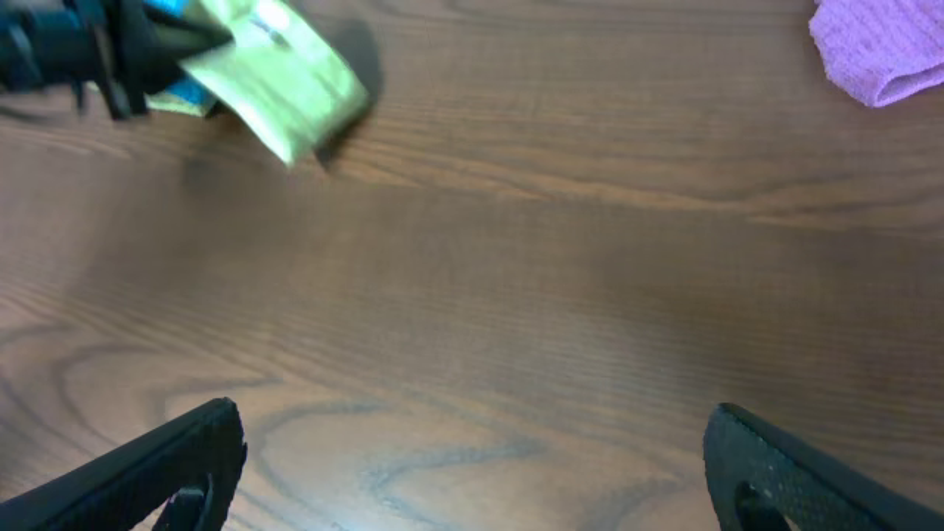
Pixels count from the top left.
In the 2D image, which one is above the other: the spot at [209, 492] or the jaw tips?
the jaw tips

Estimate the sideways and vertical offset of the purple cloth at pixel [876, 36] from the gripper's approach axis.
right by 11.6 inches, up by 3.1 inches

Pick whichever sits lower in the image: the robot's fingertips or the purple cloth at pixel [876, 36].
the robot's fingertips

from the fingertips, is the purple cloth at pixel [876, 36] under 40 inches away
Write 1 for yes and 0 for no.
1

